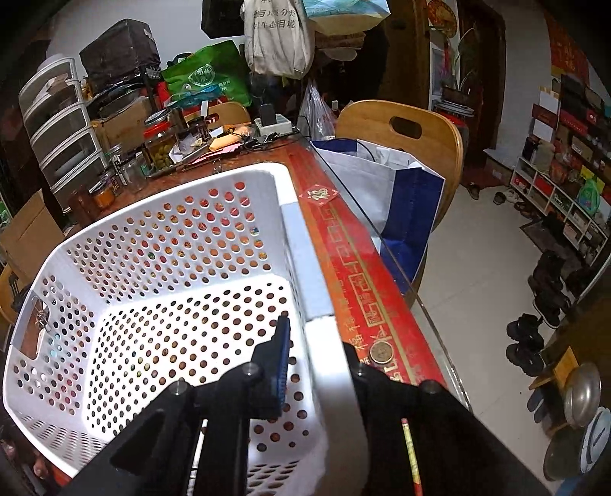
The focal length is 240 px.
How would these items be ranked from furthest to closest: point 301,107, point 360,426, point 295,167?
point 301,107
point 295,167
point 360,426

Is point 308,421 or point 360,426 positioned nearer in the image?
point 360,426

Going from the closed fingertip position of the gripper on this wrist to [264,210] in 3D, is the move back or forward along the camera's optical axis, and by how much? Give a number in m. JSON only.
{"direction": "forward", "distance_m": 0.073}

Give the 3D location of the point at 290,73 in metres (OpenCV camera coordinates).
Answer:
(-0.044, -0.618, 0.585)

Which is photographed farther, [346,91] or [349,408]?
[346,91]

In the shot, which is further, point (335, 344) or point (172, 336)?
point (172, 336)

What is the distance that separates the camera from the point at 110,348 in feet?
0.665

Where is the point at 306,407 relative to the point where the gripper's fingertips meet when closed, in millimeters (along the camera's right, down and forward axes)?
(1, 82, 34)

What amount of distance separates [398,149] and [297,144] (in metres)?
0.268

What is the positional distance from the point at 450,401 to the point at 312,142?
2.094 ft

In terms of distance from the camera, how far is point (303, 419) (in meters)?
0.157

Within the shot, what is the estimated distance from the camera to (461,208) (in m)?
1.553

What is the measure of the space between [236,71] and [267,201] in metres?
1.139

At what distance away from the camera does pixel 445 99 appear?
1.370 meters

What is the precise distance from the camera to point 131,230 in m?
0.193

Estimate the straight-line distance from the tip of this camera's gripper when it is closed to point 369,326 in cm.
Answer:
11.2

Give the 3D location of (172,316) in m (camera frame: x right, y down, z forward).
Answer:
(-0.148, 0.062, 0.232)

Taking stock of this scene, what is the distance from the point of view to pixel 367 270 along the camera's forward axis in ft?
0.870

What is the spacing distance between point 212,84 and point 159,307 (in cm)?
110.0

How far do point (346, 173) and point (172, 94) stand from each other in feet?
3.448

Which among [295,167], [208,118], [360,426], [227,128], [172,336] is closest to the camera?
[360,426]

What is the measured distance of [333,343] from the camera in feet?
0.254

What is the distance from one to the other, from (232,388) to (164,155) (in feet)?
2.371

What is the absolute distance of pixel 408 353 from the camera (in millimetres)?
193

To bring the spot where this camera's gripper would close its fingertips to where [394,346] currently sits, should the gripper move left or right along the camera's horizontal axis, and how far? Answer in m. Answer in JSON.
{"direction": "right", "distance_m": 0.084}

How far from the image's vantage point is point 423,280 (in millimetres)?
1173

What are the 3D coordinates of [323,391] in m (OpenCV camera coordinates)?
(0.007, 0.043, 0.070)
